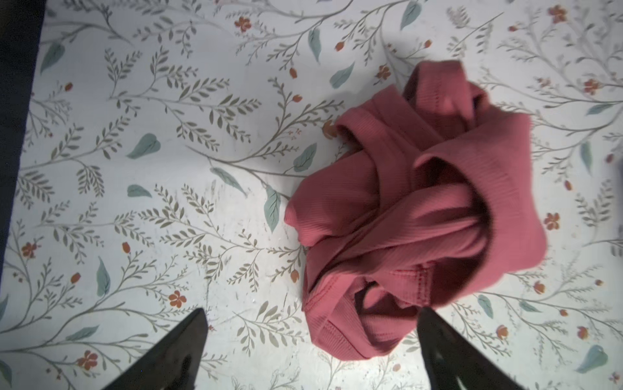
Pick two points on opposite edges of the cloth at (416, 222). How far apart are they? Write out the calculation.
Actual size ≈ 13.9 cm
Edge pixels: (349, 109), (460, 296)
Size in pixels = sqrt((460 - 349)^2 + (296 - 109)^2) = 217 px
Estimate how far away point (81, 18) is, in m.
0.207
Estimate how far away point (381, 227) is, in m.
0.129
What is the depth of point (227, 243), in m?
0.201
